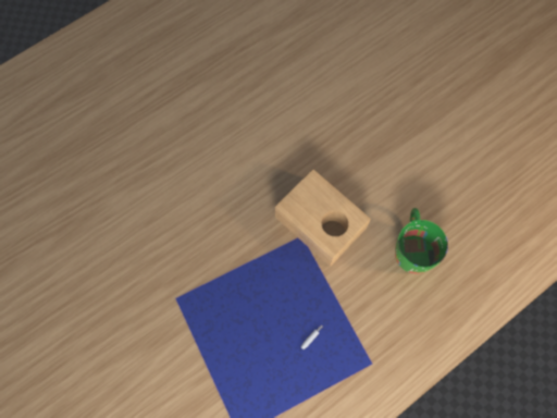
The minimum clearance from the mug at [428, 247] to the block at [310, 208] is 2.3 inches.
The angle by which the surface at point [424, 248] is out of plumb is 89°.
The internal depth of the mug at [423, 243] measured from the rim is 2.8 inches.
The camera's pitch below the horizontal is 70°.
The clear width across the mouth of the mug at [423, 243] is 3.4 inches.
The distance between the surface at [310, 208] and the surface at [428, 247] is 9.5 inches.
